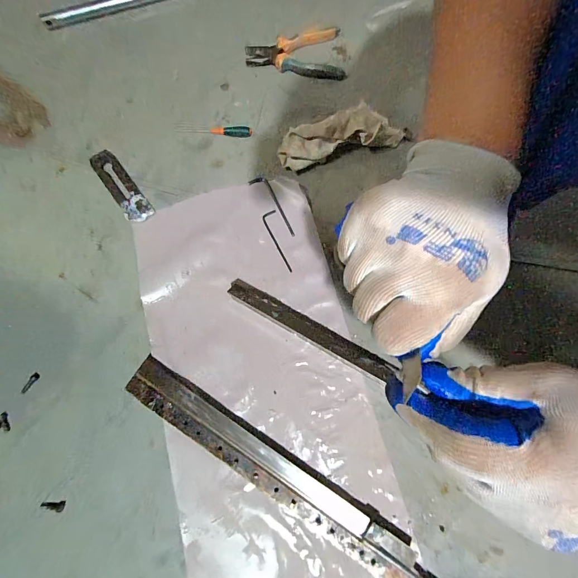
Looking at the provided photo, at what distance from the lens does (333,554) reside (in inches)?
16.83

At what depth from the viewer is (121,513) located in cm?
45.2

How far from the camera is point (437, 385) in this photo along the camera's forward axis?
19.3 cm

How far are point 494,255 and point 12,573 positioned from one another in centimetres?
64.0

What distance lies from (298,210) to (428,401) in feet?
1.377

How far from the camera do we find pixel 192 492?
448mm

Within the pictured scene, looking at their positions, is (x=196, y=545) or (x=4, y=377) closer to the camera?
(x=196, y=545)

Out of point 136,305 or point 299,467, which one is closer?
point 299,467

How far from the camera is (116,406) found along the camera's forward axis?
503 millimetres

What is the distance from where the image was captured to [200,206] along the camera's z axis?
557mm

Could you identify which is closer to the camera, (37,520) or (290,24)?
(37,520)

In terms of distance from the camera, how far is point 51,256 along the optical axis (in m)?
0.559

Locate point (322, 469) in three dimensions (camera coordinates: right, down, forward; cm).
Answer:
(4.7, 25.1, 45.8)

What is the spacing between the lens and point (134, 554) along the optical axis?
0.434 metres

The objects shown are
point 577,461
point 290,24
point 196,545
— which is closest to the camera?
point 577,461

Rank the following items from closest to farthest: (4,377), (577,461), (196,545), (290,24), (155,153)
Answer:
1. (577,461)
2. (196,545)
3. (4,377)
4. (155,153)
5. (290,24)

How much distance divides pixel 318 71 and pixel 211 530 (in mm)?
762

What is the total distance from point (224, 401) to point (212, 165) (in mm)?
404

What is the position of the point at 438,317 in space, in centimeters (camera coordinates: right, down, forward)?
(7.9, 1.5, 17.5)

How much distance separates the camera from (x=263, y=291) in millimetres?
532

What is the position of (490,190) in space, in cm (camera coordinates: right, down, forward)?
(12.0, -5.8, 19.5)

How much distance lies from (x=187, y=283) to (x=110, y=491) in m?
0.313

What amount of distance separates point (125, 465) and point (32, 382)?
0.622 ft
